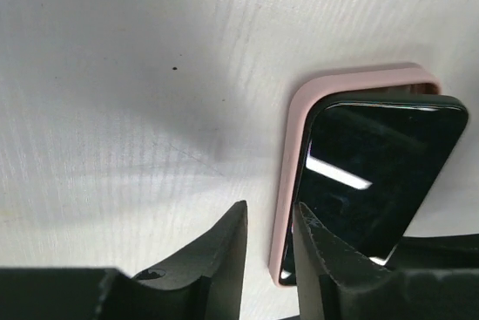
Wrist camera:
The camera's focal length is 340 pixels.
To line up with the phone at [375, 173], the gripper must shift right.
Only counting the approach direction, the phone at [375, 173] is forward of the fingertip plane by 2.1 centimeters.
